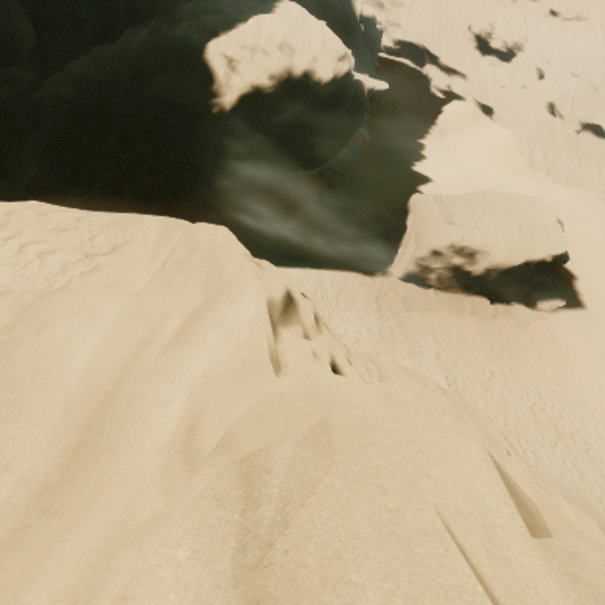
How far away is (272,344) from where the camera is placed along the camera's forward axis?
18.3 feet

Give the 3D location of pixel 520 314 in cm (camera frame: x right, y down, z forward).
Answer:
(1235, 63, 2740)

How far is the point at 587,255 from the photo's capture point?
32756mm

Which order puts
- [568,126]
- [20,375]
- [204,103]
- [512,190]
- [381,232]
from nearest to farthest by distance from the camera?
[20,375]
[204,103]
[381,232]
[512,190]
[568,126]

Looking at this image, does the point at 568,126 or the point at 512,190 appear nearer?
the point at 512,190

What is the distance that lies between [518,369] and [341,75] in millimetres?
18248

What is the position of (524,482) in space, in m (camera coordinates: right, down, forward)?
(1.29, 1.03, 2.91)

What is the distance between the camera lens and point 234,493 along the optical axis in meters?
1.68

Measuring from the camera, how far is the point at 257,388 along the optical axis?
4.65 metres

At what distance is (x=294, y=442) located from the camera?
191cm

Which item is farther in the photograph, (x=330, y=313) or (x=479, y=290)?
(x=479, y=290)

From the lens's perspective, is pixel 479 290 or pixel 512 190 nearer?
pixel 479 290

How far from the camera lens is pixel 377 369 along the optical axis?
10.4 metres

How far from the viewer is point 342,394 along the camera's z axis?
2.64m

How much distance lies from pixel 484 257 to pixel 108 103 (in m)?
21.0

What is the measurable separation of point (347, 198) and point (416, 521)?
3409 cm

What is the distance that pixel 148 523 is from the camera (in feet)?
9.17

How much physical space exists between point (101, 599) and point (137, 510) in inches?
34.2

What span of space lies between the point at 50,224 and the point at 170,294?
2.77 metres

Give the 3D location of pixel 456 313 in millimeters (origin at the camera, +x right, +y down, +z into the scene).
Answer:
(8575, 509, 27118)

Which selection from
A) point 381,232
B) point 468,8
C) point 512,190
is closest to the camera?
point 381,232

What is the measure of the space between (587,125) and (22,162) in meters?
46.9

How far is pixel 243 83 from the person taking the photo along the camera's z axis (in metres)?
23.8
